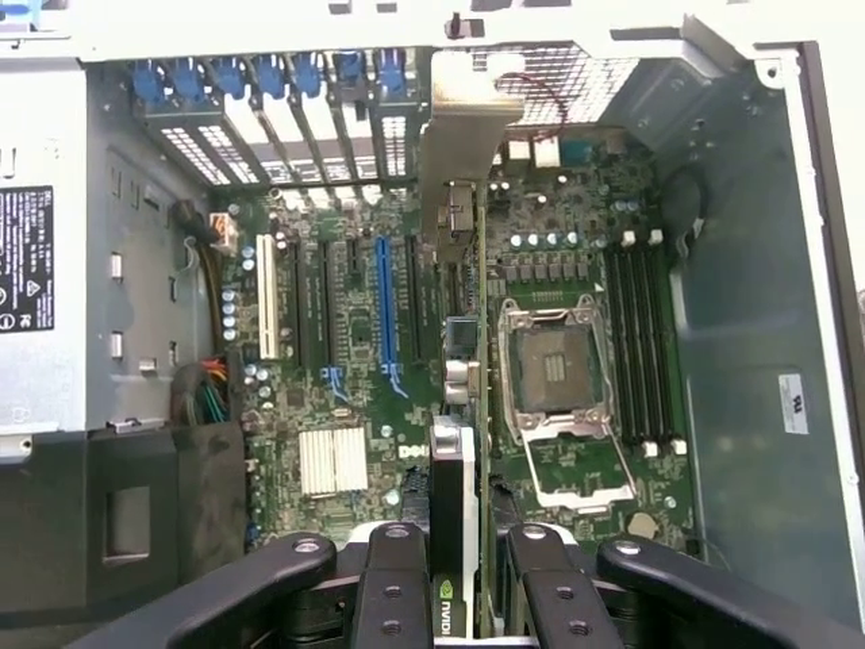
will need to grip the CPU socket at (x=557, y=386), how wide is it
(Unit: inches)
The true width of the CPU socket at (x=557, y=386) is 3.1 inches.
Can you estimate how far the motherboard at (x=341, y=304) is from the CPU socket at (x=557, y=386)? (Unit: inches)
The distance separating the CPU socket at (x=557, y=386) and the motherboard at (x=341, y=304) is roughly 6.4 inches.
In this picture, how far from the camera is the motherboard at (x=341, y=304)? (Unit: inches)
The picture puts the motherboard at (x=341, y=304) at a depth of 14.8 inches.
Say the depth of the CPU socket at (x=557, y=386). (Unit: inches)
From the viewpoint of this photo, the CPU socket at (x=557, y=386) is 14.8 inches away.
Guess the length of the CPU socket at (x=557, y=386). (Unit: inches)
The true length of the CPU socket at (x=557, y=386), not its pixel size, is 5.4 inches.
